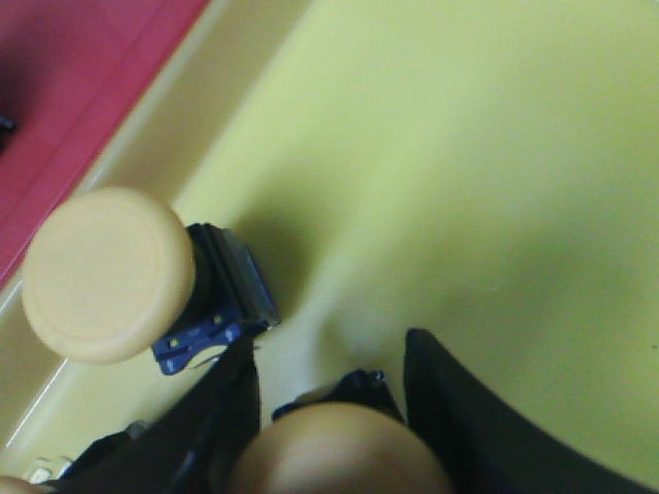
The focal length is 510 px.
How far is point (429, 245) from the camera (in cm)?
17.4
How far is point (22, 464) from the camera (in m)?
0.183
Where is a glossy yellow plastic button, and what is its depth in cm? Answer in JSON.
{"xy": [108, 267], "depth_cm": 11.0}
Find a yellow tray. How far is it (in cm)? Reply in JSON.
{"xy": [436, 165], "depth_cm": 18.0}
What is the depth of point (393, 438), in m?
0.084
